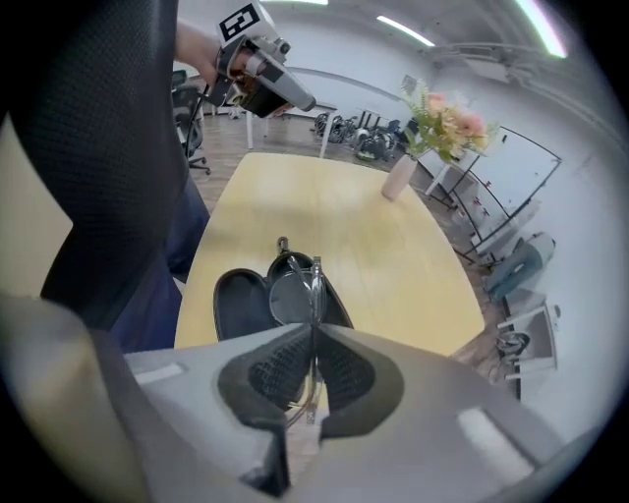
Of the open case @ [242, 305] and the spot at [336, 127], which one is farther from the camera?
The spot at [336, 127].
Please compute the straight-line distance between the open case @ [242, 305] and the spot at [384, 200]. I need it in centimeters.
About 43.6 centimeters.
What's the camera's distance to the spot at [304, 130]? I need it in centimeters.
About 295.5 centimeters.
